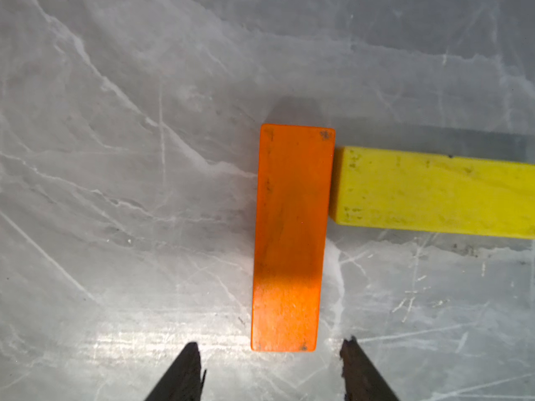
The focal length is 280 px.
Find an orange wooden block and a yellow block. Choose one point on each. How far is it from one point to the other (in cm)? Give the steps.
Orange wooden block: pixel (296, 149), depth ≈ 10.7 cm
Yellow block: pixel (393, 189), depth ≈ 11.2 cm
Gap across the image ≈ 4.2 cm
Depth gap = 11.2 - 10.7 = 0.5 cm
Distance = sqrt(gap across the image^2 + depth gap^2) = sqrt(4.2^2 + 0.5^2) = 4.2 cm
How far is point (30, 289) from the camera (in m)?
0.126
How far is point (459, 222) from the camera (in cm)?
11.5
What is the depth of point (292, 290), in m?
0.117
